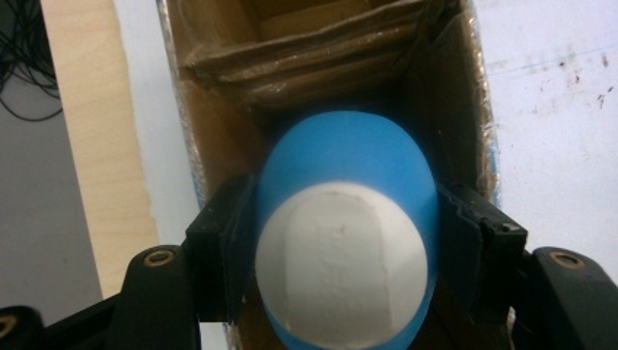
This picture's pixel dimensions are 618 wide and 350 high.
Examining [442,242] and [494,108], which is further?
[494,108]

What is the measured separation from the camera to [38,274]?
1.093 meters

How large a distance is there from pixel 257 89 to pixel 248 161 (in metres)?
0.039

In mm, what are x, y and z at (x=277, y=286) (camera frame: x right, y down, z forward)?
(-7, 24, 68)

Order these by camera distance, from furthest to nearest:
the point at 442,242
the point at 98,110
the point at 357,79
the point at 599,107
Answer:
the point at 98,110, the point at 599,107, the point at 357,79, the point at 442,242

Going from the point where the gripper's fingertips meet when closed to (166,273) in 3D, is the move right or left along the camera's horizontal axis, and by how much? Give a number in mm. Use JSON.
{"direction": "left", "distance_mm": 38}

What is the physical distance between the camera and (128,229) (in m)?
0.317

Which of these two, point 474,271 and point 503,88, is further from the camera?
point 503,88

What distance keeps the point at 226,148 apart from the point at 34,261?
1.362m

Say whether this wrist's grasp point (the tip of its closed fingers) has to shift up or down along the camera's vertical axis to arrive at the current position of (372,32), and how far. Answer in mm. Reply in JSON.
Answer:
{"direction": "up", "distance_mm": 64}

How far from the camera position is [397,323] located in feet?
0.213

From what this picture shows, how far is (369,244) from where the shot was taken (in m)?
0.065

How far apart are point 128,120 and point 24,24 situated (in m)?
1.082

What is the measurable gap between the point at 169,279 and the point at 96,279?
1.267 metres

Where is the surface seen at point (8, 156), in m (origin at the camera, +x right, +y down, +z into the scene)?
(-1.053, -0.065, 1.098)

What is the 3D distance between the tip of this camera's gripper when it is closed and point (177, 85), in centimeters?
7.1

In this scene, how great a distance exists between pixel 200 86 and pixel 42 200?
4.274 ft

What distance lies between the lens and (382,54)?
0.150 meters

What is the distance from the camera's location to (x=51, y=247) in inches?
42.66

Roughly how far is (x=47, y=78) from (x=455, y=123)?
135.1 centimetres

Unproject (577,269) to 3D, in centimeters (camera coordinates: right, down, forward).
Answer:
(5.4, 1.9, 6.3)

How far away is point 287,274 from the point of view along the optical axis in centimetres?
6.6

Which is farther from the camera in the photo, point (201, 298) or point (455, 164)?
point (455, 164)

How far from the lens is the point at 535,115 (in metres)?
0.256

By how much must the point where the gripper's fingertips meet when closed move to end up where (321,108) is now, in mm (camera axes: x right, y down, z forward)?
(-1, -54, 108)

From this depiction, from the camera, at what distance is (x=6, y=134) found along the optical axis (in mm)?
1095

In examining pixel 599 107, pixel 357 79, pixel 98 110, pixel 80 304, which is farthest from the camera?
pixel 80 304
